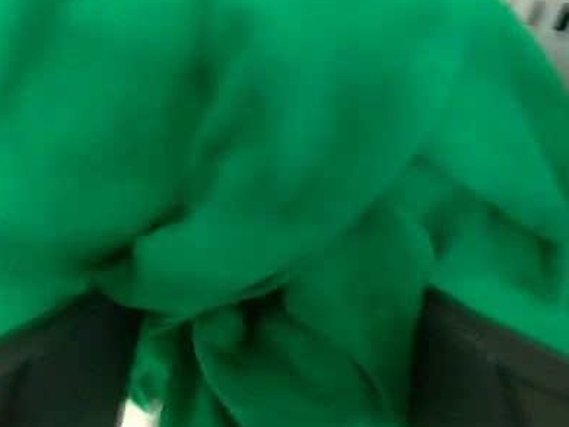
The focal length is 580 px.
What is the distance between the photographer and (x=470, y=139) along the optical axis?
114 mm

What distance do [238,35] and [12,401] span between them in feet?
0.224

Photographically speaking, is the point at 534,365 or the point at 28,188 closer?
the point at 534,365

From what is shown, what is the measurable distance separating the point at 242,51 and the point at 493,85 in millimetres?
51

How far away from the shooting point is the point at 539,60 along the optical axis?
0.404 feet

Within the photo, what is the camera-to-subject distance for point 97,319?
0.111 m

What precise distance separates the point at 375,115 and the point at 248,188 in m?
0.027

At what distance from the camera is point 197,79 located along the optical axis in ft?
0.352

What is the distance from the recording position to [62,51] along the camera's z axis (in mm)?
105

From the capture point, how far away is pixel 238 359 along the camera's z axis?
119 mm

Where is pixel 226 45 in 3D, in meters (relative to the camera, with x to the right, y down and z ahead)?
(-0.010, -0.030, 0.103)

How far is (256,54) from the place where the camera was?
10.1 centimetres

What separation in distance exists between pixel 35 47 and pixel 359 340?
0.083m

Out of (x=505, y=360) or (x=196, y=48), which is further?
(x=196, y=48)

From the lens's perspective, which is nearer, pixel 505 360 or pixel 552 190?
pixel 505 360

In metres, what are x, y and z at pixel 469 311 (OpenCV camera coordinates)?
(0.034, 0.018, 0.107)

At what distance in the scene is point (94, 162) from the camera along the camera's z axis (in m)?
0.109

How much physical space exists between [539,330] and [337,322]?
40 mm

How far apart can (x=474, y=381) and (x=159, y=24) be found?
8.1 centimetres

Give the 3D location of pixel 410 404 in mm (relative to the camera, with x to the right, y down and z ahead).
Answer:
(26, 40, 122)

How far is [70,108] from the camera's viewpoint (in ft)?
0.351
